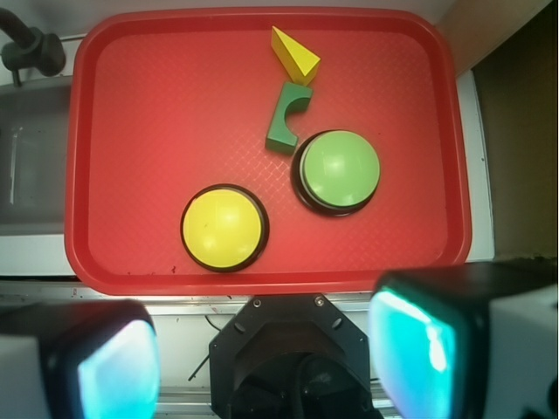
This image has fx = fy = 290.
Between the pale green button near (338, 171) and the yellow wedge block near (294, 57), the distance is 11.9 cm.
The yellow-topped button near (224, 227) is approximately 8.0 cm in width.
The distance of the small dark green block near (279, 116) from the yellow-topped button near (224, 227) is about 11.6 cm.
